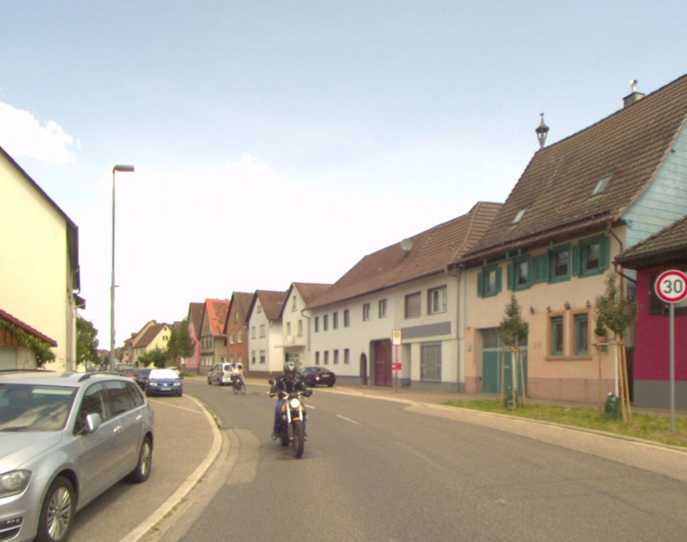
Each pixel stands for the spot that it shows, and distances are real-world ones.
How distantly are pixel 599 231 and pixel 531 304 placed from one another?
12.7 feet

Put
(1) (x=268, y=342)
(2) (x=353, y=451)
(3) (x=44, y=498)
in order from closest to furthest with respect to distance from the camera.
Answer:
(3) (x=44, y=498) < (2) (x=353, y=451) < (1) (x=268, y=342)

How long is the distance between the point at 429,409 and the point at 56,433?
1350 centimetres

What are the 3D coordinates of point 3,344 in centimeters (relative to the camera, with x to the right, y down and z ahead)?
(-859, 192, 1343)

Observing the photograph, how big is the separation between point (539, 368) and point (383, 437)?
1024 centimetres

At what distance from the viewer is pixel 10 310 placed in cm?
1973

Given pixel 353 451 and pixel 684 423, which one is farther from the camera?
pixel 684 423

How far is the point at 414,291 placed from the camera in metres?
29.2

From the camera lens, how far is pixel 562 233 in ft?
61.0

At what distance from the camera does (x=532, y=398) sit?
19.5 metres

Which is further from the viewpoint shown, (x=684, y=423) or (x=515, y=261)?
(x=515, y=261)

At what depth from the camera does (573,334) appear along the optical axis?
18.1 m

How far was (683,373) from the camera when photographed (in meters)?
14.1

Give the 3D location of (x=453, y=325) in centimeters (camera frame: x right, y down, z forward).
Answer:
(534, 267, 2513)

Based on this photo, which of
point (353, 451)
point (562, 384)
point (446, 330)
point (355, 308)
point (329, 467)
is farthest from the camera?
point (355, 308)

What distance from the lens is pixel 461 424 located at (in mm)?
13298

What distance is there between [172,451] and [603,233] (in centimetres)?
1501

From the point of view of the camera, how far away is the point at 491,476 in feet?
23.3

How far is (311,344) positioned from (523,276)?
2567cm

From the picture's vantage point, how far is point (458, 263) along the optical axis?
24.2m

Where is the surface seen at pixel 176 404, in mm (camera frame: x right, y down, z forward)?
(-7325, 5876, 22605)

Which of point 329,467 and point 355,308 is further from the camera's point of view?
point 355,308

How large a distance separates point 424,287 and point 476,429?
643 inches
